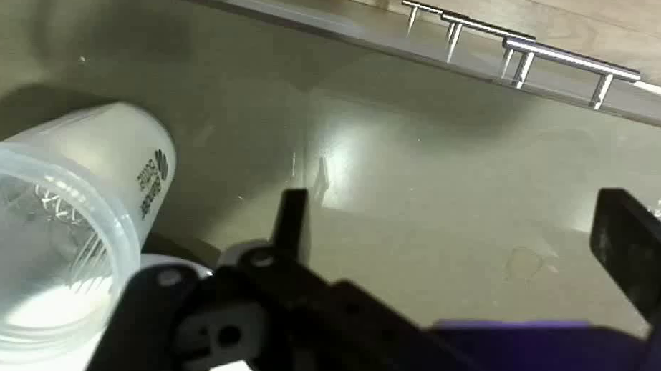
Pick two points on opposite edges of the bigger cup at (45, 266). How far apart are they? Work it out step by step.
Real size ≈ 9.2 cm
Opposite edges: (5, 140), (72, 348)
Apparent size = √((72 − 5)² + (348 − 140)²) = 219 px
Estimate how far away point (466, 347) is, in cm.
8.8
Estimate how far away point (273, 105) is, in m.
0.323
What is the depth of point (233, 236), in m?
0.350
